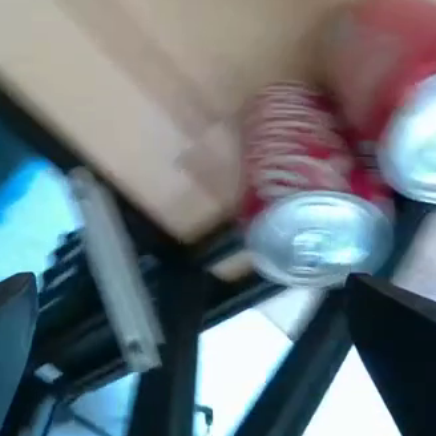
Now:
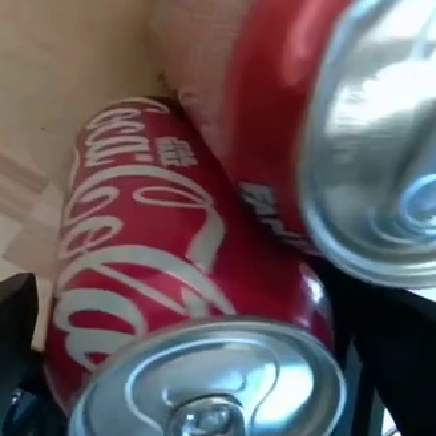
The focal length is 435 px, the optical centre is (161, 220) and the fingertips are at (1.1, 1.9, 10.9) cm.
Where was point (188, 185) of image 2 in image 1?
[332, 137]
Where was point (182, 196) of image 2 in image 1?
[329, 141]
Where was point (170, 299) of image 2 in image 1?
[318, 179]
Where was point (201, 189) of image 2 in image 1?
[338, 140]
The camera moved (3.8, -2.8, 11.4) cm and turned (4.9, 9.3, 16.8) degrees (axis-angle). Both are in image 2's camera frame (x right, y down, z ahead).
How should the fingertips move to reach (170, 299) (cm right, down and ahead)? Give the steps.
Same point in image 1: (318, 179)
Lens distortion: small
Corrected for the turn = (318, 179) rotated by (-4.9, -9.3, -16.8) degrees = (230, 185)
Disparity in y = 185 - 299 = -114 px
Pixels from centre = 185 - 220 = -35 px
Depth = (focal length × move down - pixels from centre × move ahead) / disparity = (435 × (-2.8) - (-35) × 11.4) / (-114) = (-1218 - (-399)) / (-114) = -819 / (-114) = 7.2 cm
Right of the camera = (x - centre x) × depth / focal length = (170 - 161) × 7.2 / 435 = 0.1 cm
Down from the camera = (y - centre y) × depth / focal length = (299 - 220) × 7.2 / 435 = 1.3 cm
Offset = (right, down, depth) - fingertips = (0.1, 1.3, 7.2) - (1.1, 1.9, 10.9) = (-1.0, -0.6, -3.7) cm
Between the fingers? no
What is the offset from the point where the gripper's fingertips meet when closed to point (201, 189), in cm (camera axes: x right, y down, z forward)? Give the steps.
Same point in image 1: (338, 140)
Lens distortion: small
Corrected for the turn = (338, 140) rotated by (-4.9, -9.3, -16.8) degrees = (236, 146)
Disparity in y = 146 - 189 = -43 px
Pixels from centre = 146 - 220 = -74 px
Depth = (focal length × move down - pixels from centre × move ahead) / disparity = (435 × (-2.8) - (-74) × 11.4) / (-43) = (-1218 - (-843.6)) / (-43) = -374.4 / (-43) = 8.7 cm
Right of the camera = (x - centre x) × depth / focal length = (201 - 161) × 8.7 / 435 = 0.8 cm
Down from the camera = (y - centre y) × depth / focal length = (189 - 220) × 8.7 / 435 = -0.6 cm
Offset = (right, down, depth) - fingertips = (0.8, -0.6, 8.7) - (1.1, 1.9, 10.9) = (-0.3, -2.5, -2.2) cm
Between the fingers? no
